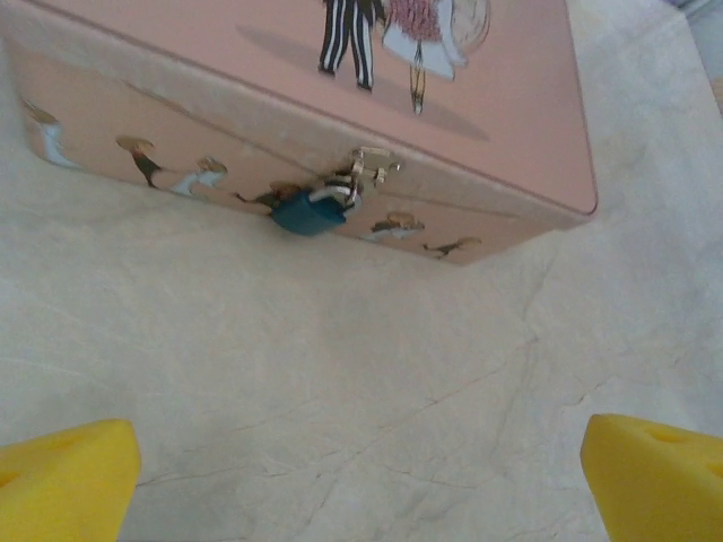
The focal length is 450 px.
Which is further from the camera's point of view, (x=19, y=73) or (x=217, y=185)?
(x=217, y=185)

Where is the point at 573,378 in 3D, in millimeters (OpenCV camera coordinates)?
(149, 73, 301)

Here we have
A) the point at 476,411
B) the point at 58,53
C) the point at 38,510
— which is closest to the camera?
the point at 38,510

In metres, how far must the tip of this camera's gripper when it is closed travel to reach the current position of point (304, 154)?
0.11

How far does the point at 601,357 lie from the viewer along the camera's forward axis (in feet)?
1.06

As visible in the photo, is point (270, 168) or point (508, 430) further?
point (508, 430)

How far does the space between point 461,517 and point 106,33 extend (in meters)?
0.25

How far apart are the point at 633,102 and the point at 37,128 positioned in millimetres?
528

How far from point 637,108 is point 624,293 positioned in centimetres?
23.4

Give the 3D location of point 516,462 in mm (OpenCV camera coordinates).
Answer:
(94, 111, 257)

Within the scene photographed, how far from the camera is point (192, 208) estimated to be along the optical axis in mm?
202

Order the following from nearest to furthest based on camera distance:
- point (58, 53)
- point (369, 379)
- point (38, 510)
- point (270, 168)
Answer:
point (38, 510), point (58, 53), point (270, 168), point (369, 379)

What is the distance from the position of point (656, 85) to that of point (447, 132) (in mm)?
492

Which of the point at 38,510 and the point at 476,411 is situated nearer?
the point at 38,510

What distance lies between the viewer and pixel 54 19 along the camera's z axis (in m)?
0.11

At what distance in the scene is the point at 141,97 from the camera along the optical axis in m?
0.14

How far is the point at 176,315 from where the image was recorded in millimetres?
186

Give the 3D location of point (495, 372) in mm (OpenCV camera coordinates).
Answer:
(85, 60, 267)

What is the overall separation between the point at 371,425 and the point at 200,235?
0.399 feet

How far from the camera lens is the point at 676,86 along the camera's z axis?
1.769 feet

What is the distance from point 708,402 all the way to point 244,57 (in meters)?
0.46

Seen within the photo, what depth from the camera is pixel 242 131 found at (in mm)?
152

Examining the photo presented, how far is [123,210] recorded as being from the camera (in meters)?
0.19

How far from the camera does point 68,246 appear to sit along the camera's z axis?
0.17 metres

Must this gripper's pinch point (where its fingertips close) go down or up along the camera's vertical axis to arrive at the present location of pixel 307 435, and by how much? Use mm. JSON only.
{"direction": "down", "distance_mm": 39}

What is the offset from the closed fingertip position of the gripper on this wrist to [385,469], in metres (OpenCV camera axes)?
(0.014, 0.061, 0.122)

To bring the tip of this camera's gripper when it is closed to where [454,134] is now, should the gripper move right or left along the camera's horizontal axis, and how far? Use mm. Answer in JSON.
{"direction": "right", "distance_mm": 38}
